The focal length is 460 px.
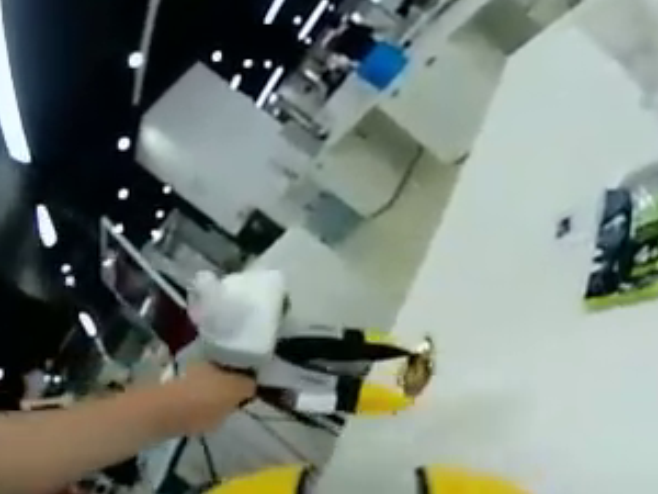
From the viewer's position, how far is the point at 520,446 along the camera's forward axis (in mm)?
304

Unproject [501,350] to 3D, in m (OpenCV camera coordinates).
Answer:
(0.161, 0.097, 0.403)

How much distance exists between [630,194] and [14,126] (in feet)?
10.042

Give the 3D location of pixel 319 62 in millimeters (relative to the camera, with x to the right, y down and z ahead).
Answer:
(-139, -2132, 5027)

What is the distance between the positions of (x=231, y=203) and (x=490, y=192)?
14.041ft

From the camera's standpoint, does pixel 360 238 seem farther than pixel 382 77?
Yes

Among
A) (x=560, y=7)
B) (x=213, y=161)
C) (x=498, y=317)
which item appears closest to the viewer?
(x=498, y=317)

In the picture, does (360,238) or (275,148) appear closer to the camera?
(360,238)

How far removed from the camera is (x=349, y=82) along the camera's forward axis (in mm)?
3288

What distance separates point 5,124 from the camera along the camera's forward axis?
220.6cm

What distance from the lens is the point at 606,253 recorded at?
1.140 ft

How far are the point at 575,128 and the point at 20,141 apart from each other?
312.9 cm

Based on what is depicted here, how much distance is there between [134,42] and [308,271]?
2.860 meters

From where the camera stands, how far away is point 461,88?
8.536 feet

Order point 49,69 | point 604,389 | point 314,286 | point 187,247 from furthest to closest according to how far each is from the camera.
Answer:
point 187,247
point 49,69
point 314,286
point 604,389

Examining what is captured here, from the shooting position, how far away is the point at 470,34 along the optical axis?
2507 mm

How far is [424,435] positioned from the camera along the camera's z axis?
1.364 feet

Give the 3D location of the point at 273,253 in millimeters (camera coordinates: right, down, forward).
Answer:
(-262, 30, 2143)

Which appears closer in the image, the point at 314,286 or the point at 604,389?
the point at 604,389

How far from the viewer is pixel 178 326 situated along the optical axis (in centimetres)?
72.0

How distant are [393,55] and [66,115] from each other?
8.894 ft

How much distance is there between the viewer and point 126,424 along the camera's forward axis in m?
0.356

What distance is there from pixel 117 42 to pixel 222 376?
3.816 metres
